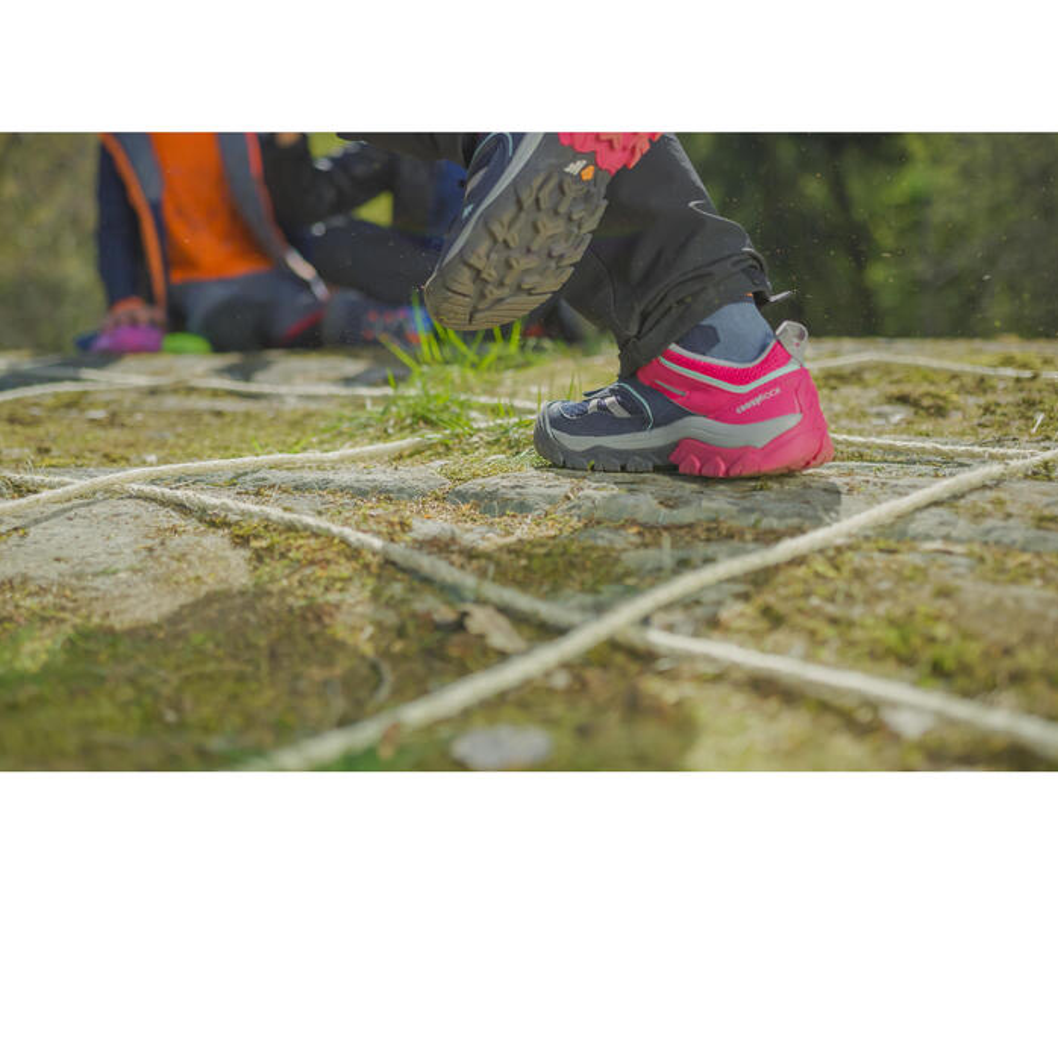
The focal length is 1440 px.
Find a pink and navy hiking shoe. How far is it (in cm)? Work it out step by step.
Position in the image: (696, 416)
Edges: (535, 434), (817, 403)
Span in the image = sqrt((817 - 535)^2 + (434 - 403)^2) = 284 px
True span: about 20.9 cm
Distance = focal length * true span / span in the image = 1440 * 20.9 / 284 = 106.0 cm
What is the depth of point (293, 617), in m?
0.895
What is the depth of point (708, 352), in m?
1.060
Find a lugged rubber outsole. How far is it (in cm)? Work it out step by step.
Position in the image: (529, 235)
Edges: (444, 323), (632, 132)
Span in the image = sqrt((632 - 444)^2 + (323 - 132)^2) = 268 px
True span: about 19.3 cm
Distance = focal length * true span / span in the image = 1440 * 19.3 / 268 = 103.7 cm
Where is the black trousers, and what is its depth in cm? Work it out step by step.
Position in the image: (640, 247)
Edges: (349, 135), (764, 302)
Span in the image = sqrt((764 - 349)^2 + (302 - 135)^2) = 447 px
True span: about 33.3 cm
Distance = focal length * true span / span in the image = 1440 * 33.3 / 447 = 107.3 cm
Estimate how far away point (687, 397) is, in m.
1.070
